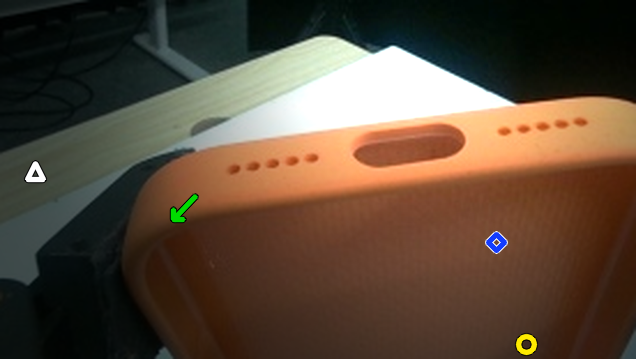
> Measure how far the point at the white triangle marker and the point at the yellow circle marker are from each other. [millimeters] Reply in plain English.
In the real scene, the point at the white triangle marker and the point at the yellow circle marker are separated by 392 mm, point to point.
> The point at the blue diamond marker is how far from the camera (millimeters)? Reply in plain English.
From the look of it, the point at the blue diamond marker is 75 mm from the camera.
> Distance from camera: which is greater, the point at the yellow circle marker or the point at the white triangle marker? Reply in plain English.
Of the pair the point at the yellow circle marker and the point at the white triangle marker, the one farther out is the point at the white triangle marker.
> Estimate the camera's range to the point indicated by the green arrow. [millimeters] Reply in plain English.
The camera is separated from the point indicated by the green arrow by 63 mm.
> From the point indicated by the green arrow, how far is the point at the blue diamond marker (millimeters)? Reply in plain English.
Measured in 3D, the distance from the point indicated by the green arrow to the point at the blue diamond marker is 46 mm.
